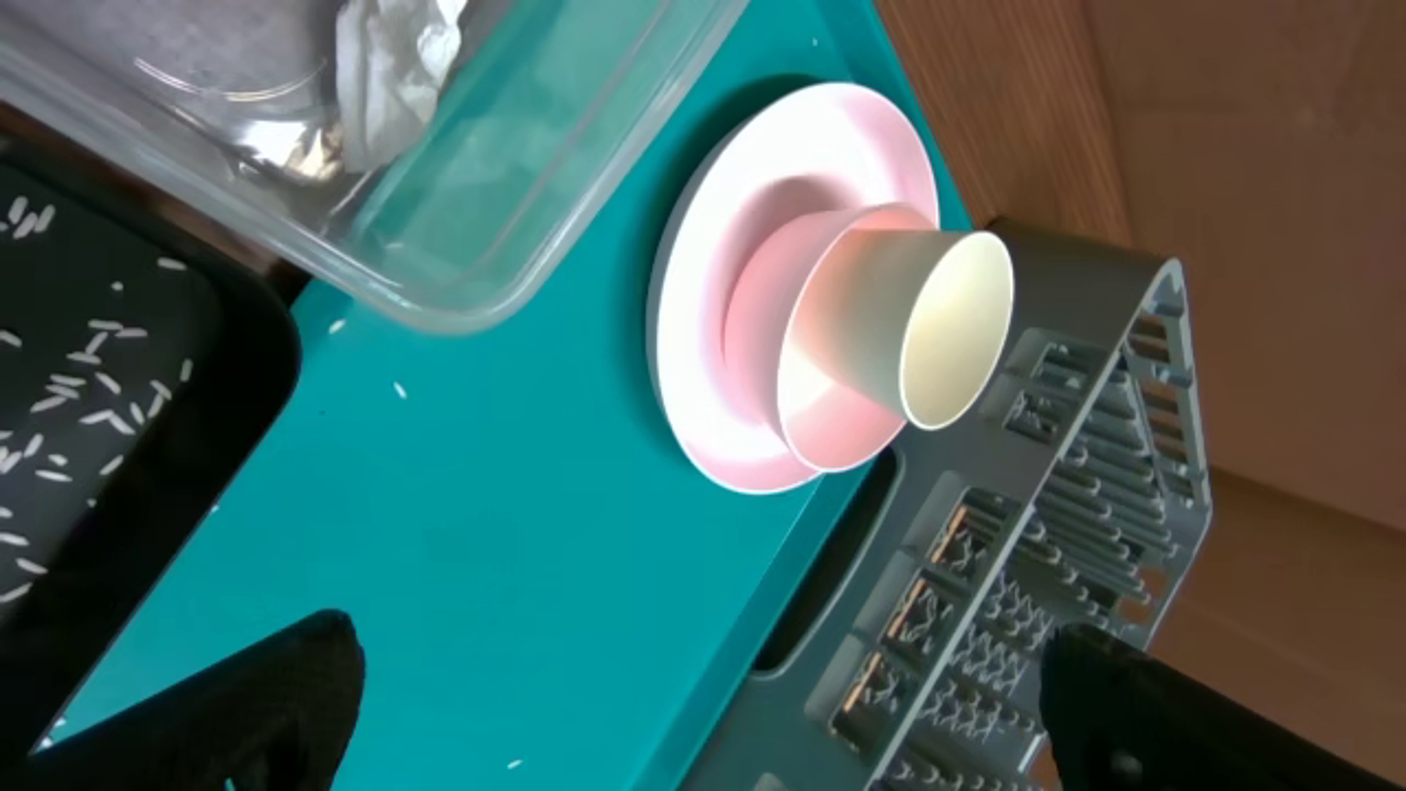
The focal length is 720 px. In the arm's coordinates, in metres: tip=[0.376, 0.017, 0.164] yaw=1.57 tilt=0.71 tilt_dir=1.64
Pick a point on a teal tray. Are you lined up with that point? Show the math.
Teal tray: at (559, 581)
Spot straight below the gripper: (331, 332)
Error right in the picture ≈ 0.068 m
Error up in the picture ≈ -0.127 m
Picture right, in the arm's axes = (cos(yaw), sin(yaw)) = (cos(1.57), sin(1.57)) = (0.001, 1.000)
Picture up, in the arm's axes = (-sin(yaw), cos(yaw)) = (-1.000, 0.001)
Move = error right × picture right + error up × picture up = 0.068 × (0.001, 1.000) + (-0.127) × (-1.000, 0.001) = (0.127, 0.068) m
Goal = tip + move = (0.376, 0.017) + (0.127, 0.068) = (0.503, 0.085) m
Distance to move = √(0.127² + 0.068²) = 0.144 m
Lined up (within 0.02 m)? 0.144 ≥ 0.02, so no
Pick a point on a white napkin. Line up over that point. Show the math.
White napkin: at (398, 34)
Spot straight below the gripper: (331, 332)
Error right in the picture ≈ 0.019 m
Error up in the picture ≈ 0.080 m
Picture right, in the arm's axes = (cos(yaw), sin(yaw)) = (cos(1.57), sin(1.57)) = (0.001, 1.000)
Picture up, in the arm's axes = (-sin(yaw), cos(yaw)) = (-1.000, 0.001)
Move = error right × picture right + error up × picture up = 0.019 × (0.001, 1.000) + 0.080 × (-1.000, 0.001) = (-0.080, 0.019) m
Goal = tip + move = (0.376, 0.017) + (-0.080, 0.019) = (0.296, 0.036) m
Distance to move = √((-0.080)² + 0.019²) = 0.082 m
Lined up before the move (within 0.02 m)? 0.082 ≥ 0.02, so no
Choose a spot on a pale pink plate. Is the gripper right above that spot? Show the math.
Pale pink plate: at (827, 154)
Spot straight below the gripper: (331, 332)
Error right in the picture ≈ 0.204 m
Error up in the picture ≈ 0.042 m
Picture right, in the arm's axes = (cos(yaw), sin(yaw)) = (cos(1.57), sin(1.57)) = (0.001, 1.000)
Picture up, in the arm's axes = (-sin(yaw), cos(yaw)) = (-1.000, 0.001)
Move = error right × picture right + error up × picture up = 0.204 × (0.001, 1.000) + 0.042 × (-1.000, 0.001) = (-0.042, 0.204) m
Goal = tip + move = (0.376, 0.017) + (-0.042, 0.204) = (0.334, 0.221) m
Distance to move = √((-0.042)² + 0.204²) = 0.208 m
Lined up (within 0.02 m)? 0.208 ≥ 0.02, so no
